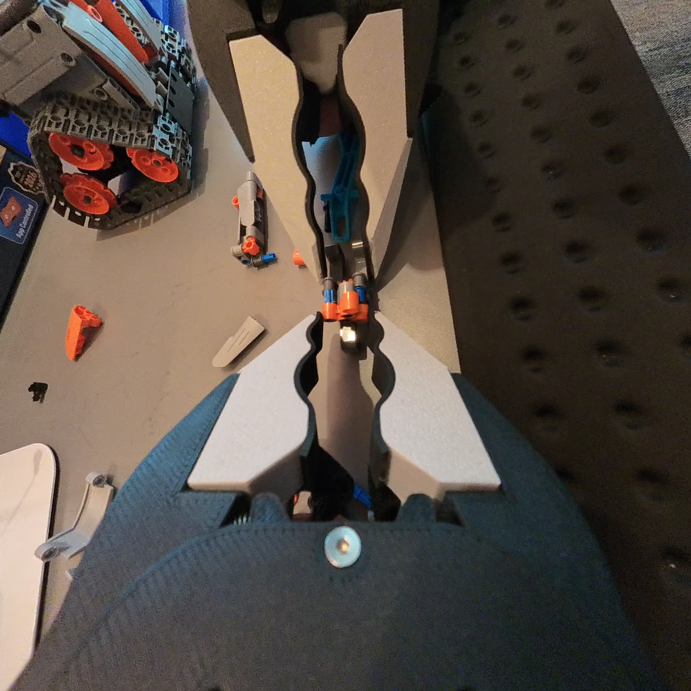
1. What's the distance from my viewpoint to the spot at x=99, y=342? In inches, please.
9
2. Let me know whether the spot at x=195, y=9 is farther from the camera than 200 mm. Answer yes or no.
no
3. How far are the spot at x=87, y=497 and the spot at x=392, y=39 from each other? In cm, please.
30
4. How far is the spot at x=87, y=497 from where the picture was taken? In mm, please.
192
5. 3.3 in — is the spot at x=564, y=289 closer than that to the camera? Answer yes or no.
no
